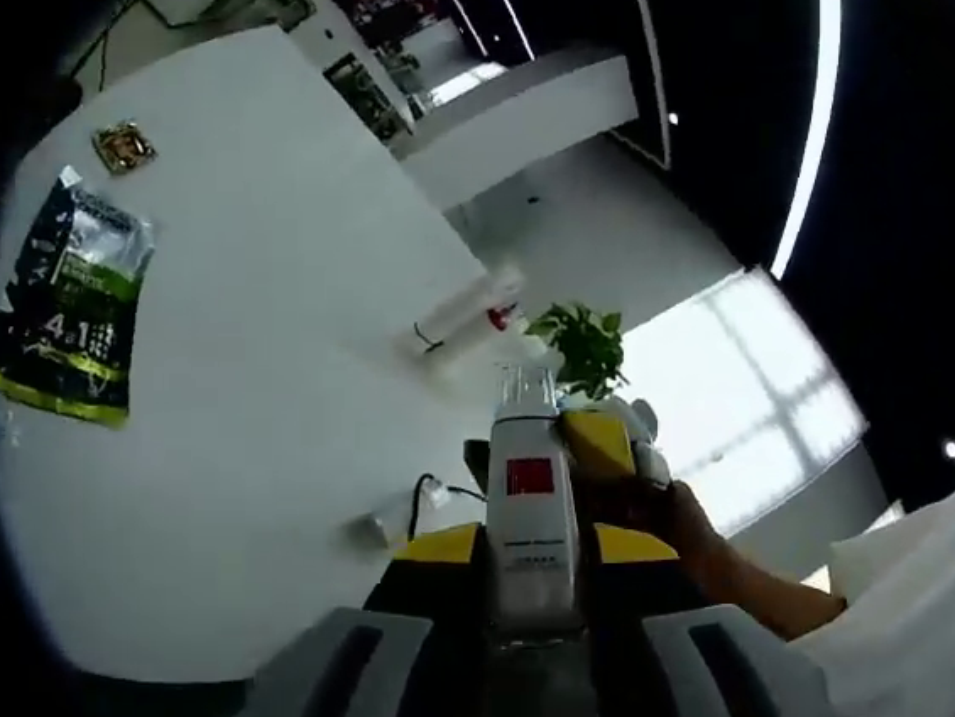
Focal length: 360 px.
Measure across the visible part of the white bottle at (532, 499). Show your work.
Physical size: about 2.7 cm
Opposite edges: (487, 502), (574, 498)
Size in the image = sqrt((574 - 487)^2 + (502 - 498)^2) = 87 px
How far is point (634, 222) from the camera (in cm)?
311.9
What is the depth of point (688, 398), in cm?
253.5
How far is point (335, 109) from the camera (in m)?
0.612
